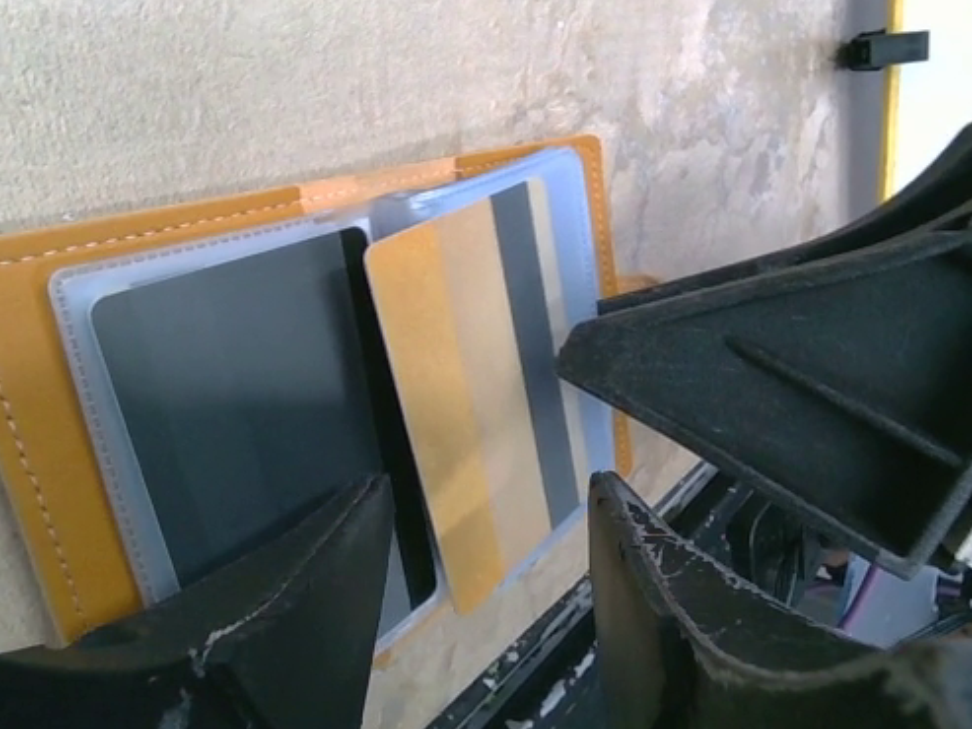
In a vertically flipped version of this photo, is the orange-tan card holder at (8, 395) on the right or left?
left
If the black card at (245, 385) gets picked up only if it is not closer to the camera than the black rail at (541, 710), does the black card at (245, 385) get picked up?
no
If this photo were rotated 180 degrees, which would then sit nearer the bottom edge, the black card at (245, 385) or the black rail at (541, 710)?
the black card
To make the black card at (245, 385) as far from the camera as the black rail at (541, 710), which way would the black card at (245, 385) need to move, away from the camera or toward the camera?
away from the camera
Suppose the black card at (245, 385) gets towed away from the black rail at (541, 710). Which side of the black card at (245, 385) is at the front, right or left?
left
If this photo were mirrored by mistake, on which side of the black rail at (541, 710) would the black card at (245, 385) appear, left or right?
right
